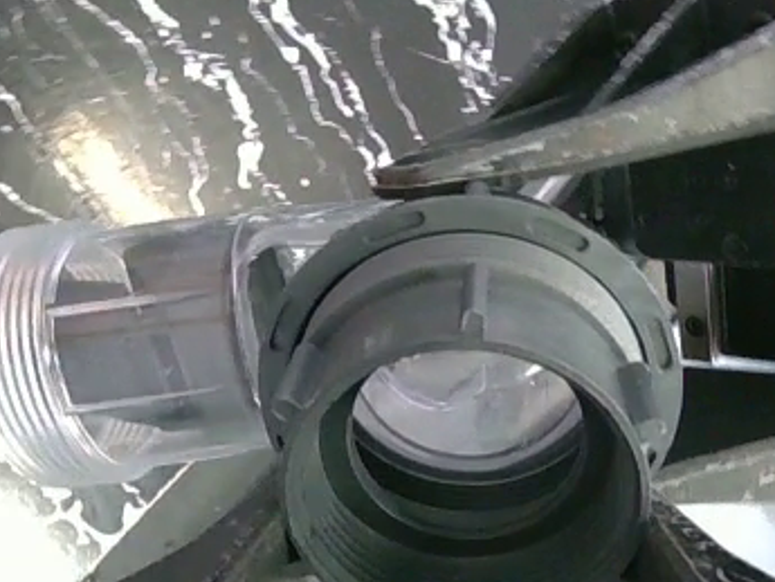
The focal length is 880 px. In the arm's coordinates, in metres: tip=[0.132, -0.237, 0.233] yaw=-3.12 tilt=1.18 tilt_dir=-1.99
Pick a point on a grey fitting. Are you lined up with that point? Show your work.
Grey fitting: pixel (463, 547)
Spot straight below the gripper: (459, 494)
Error right in the picture: about -0.005 m
Error up in the picture: about -0.008 m
Picture right, in the arm's axes = (cos(yaw), sin(yaw)) = (cos(-3.12), sin(-3.12)) = (-1.000, -0.022)
Picture up, in the arm's axes = (-sin(yaw), cos(yaw)) = (0.022, -1.000)
Move = error right * picture right + error up * picture up = -0.005 * (-1.000, -0.022) + (-0.008) * (0.022, -1.000) = (0.005, 0.008) m
Target = tip + move = (0.132, -0.237) + (0.005, 0.008) = (0.137, -0.229) m
Distance to move = sqrt(0.005^2 + 0.008^2) = 0.009 m
Lined up (within 0.02 m)? 0.009 < 0.02, so yes
